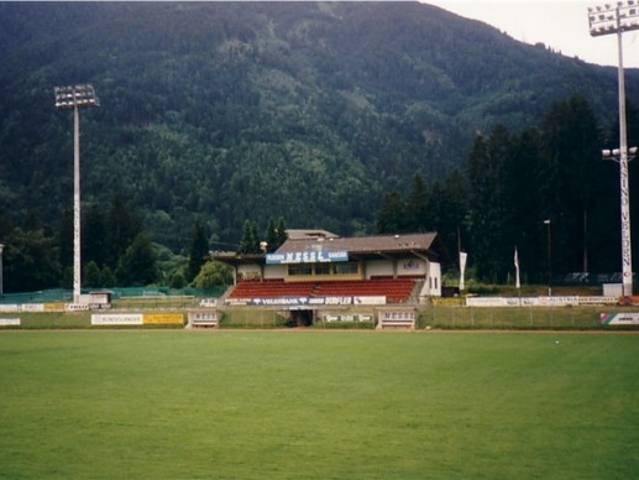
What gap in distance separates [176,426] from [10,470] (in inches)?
144

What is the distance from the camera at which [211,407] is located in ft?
51.0

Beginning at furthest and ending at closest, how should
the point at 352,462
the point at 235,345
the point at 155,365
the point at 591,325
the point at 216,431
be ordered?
the point at 591,325
the point at 235,345
the point at 155,365
the point at 216,431
the point at 352,462

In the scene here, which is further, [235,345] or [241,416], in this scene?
[235,345]

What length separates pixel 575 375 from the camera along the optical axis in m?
20.4

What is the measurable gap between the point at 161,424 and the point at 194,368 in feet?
34.0

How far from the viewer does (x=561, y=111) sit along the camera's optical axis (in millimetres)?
72017

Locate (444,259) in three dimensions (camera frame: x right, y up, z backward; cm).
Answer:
(1137, -175, -6421)

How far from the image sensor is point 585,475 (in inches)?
386

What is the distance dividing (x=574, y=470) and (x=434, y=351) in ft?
61.5

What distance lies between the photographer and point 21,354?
1172 inches

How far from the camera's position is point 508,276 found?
7231cm

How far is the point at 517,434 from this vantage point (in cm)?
1240

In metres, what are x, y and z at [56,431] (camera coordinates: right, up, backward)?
(-4.98, -3.61, -13.11)

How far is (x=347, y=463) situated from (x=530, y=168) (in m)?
65.8

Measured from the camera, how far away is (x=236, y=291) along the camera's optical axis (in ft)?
203

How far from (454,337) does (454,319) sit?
7456mm

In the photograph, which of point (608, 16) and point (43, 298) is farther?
point (43, 298)

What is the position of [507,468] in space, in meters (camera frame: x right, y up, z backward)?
(2.71, -3.29, -10.18)

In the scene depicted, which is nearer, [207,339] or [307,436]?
[307,436]

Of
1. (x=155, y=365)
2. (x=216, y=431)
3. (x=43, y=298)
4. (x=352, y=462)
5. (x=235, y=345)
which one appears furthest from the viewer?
(x=43, y=298)

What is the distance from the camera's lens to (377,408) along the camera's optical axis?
15235 millimetres

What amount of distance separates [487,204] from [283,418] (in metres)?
63.4
